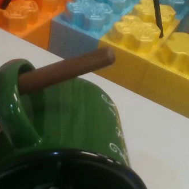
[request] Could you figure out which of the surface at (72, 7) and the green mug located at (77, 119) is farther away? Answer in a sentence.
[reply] Of the pair the surface at (72, 7) and the green mug located at (77, 119), the one farther out is the surface at (72, 7).
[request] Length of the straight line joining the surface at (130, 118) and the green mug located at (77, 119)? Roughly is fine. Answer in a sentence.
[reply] The Euclidean distance from the surface at (130, 118) to the green mug located at (77, 119) measures 0.41 m.
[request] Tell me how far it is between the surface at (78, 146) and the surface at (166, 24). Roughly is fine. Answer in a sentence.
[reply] The actual distance between the surface at (78, 146) and the surface at (166, 24) is close to 0.94 m.
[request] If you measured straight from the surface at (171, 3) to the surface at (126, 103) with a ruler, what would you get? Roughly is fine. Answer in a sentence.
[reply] The straight-line distance between the surface at (171, 3) and the surface at (126, 103) is 0.66 m.
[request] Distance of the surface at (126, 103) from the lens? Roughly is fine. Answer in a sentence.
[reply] Along the camera's viewing axis, the surface at (126, 103) is 0.60 m out.
